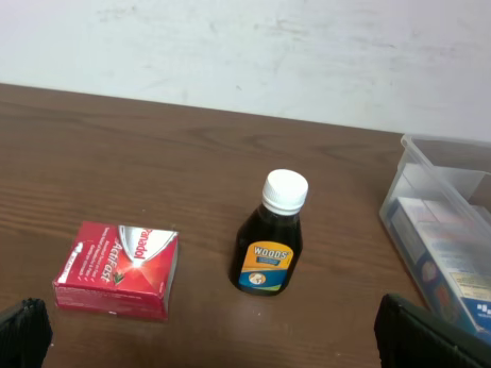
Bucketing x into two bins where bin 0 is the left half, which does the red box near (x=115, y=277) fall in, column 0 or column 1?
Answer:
column 0
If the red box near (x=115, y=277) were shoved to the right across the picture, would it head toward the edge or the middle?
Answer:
the middle
